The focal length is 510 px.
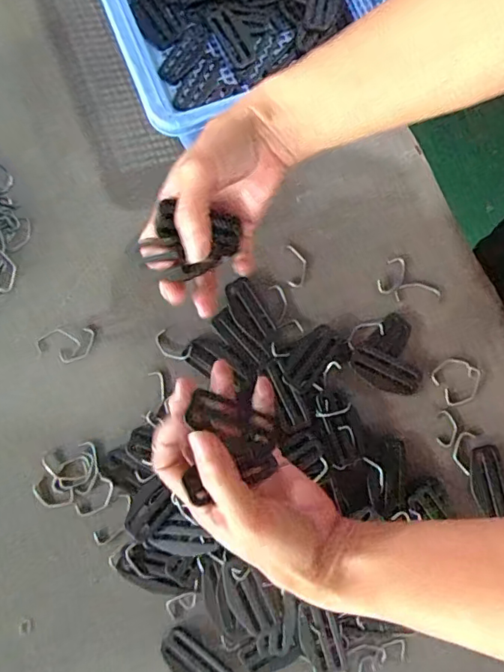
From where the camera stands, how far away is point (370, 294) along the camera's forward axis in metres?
0.427

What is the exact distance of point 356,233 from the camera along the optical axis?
1.456 ft

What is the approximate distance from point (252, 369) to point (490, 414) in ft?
0.643

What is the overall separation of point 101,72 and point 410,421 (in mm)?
415

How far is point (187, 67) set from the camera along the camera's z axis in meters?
0.465

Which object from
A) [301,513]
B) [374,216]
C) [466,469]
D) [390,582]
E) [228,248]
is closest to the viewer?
[390,582]

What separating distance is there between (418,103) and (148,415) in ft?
0.947

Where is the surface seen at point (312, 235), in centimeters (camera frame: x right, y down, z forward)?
(5.2, -8.6, 43.9)

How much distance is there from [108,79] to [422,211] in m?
0.311

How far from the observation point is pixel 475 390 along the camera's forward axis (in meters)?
0.413

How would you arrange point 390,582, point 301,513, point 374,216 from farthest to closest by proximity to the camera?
point 374,216
point 301,513
point 390,582

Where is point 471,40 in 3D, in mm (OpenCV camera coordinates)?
(114, -153, 264)

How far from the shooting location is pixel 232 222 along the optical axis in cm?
35.2

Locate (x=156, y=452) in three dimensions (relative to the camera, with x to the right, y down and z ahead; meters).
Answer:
(-0.057, 0.069, 0.303)

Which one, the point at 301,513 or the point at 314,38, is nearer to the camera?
the point at 301,513

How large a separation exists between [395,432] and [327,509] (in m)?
0.125

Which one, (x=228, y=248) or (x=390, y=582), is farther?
(x=228, y=248)

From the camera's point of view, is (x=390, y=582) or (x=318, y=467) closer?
(x=390, y=582)

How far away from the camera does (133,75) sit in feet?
1.153

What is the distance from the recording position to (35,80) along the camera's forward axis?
0.468 metres

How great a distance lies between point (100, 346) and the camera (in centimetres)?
41.5

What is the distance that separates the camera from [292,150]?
329mm
